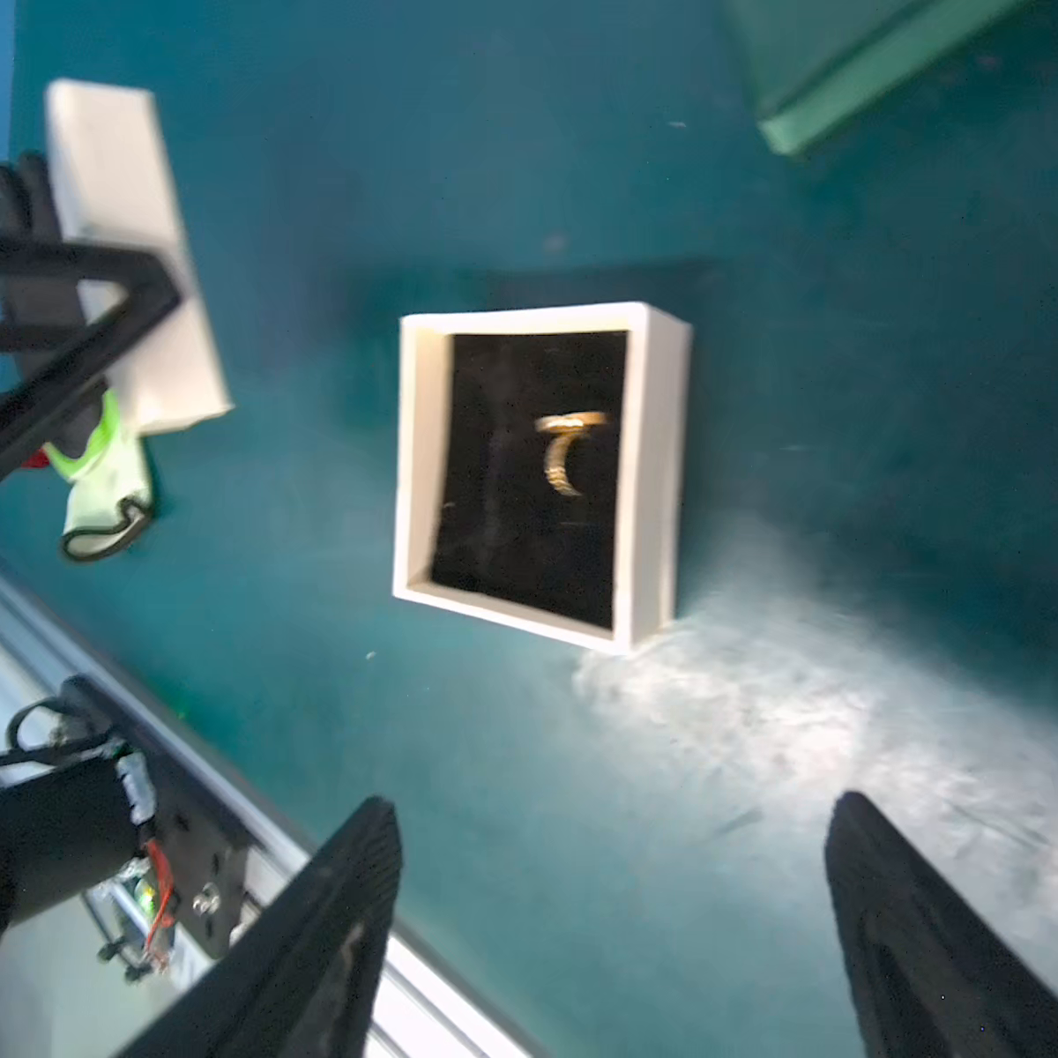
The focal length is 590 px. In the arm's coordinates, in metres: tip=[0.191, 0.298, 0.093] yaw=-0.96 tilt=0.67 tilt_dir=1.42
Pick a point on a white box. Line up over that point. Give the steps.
White box: at (654, 460)
Going straight down, the gripper lands at: (750, 697)
Error right in the picture: about -0.022 m
Error up in the picture: about 0.063 m
Picture right, in the arm's axes = (cos(yaw), sin(yaw)) = (cos(-0.96), sin(-0.96)) = (0.574, -0.819)
Picture up, in the arm's axes = (-sin(yaw), cos(yaw)) = (0.819, 0.574)
Move = error right * picture right + error up * picture up = -0.022 * (0.574, -0.819) + 0.063 * (0.819, 0.574) = (0.039, 0.054) m
New position = tip + move = (0.191, 0.298) + (0.039, 0.054) = (0.230, 0.352) m
Length of the move = sqrt(0.039^2 + 0.054^2) = 0.067 m
Lined up to begin with (within 0.02 m)? 0.067 >= 0.02, so no
